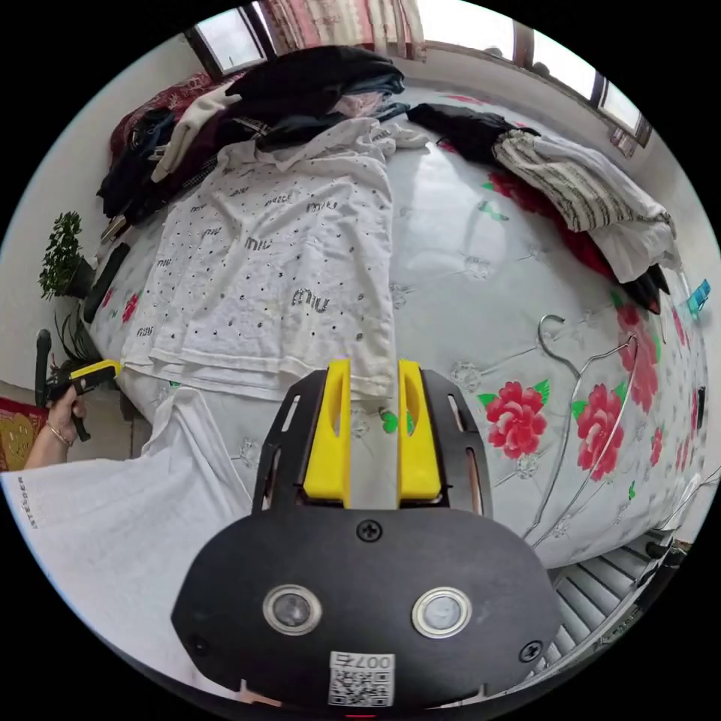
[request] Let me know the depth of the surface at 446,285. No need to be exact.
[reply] 9 in
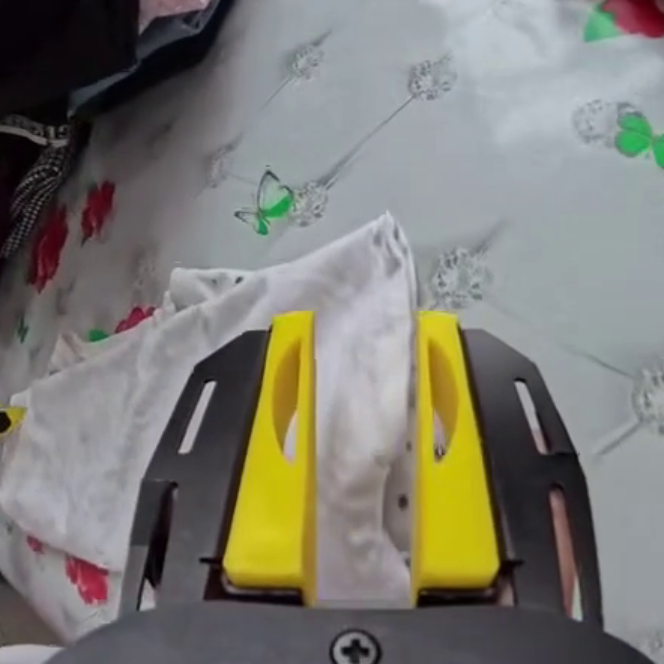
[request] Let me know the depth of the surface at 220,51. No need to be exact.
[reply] 15 in
